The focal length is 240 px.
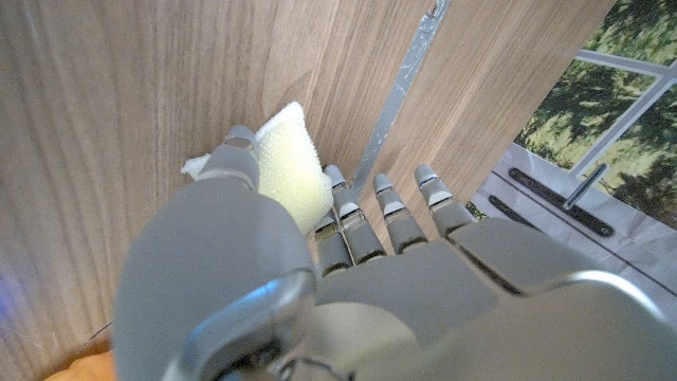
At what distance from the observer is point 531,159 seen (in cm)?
32.7

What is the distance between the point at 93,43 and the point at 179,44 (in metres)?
0.031

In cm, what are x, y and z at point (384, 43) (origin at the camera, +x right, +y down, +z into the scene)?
(3.5, -9.5, 16.0)

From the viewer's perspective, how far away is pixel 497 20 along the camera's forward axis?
19.9 centimetres

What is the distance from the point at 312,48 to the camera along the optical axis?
0.458ft

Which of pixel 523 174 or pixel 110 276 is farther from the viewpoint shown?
pixel 523 174

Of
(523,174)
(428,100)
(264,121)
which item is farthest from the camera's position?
(523,174)

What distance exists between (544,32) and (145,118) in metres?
0.350

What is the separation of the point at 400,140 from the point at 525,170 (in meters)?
0.234

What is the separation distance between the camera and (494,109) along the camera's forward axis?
27.4 centimetres

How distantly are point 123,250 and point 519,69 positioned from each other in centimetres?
38.5

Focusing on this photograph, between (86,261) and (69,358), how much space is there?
0.308 ft

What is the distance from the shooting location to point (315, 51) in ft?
0.464

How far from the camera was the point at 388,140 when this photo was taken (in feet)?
0.709

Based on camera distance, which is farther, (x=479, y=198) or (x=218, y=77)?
(x=479, y=198)

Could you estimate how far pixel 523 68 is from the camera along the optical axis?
255 millimetres

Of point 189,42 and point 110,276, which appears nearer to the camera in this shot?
point 189,42

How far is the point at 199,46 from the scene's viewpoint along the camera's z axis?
4.48 inches

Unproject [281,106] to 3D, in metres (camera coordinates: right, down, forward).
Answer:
(-0.033, -0.052, 0.149)

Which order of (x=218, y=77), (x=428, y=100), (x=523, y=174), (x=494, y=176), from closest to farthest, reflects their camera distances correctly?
(x=218, y=77), (x=428, y=100), (x=523, y=174), (x=494, y=176)

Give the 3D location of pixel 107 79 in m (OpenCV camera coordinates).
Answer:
(-0.101, -0.048, 0.105)

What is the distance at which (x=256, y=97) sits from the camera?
140 mm

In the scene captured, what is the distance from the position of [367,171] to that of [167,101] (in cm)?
16.0
